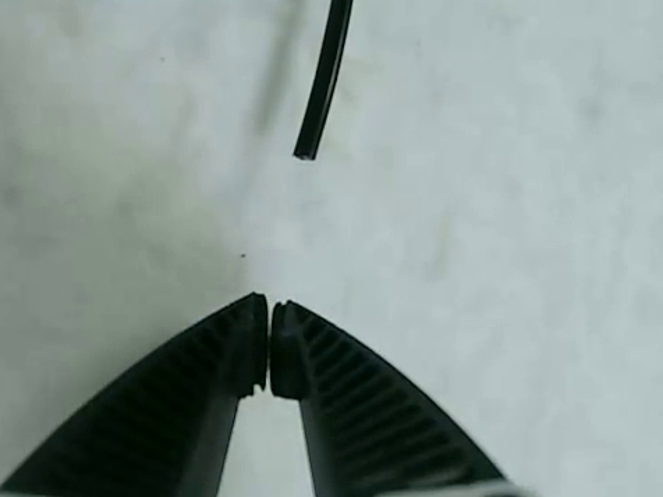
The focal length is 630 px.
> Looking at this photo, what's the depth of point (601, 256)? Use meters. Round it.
Around 0.17 meters.
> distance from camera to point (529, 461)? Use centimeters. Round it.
The depth is 16 centimeters.
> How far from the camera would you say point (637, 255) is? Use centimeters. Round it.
The camera is 17 centimeters from point (637, 255).
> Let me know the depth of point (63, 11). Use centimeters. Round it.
About 14 centimeters.
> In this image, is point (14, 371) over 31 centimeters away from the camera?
no
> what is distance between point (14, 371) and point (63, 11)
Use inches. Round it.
That's roughly 3 inches.
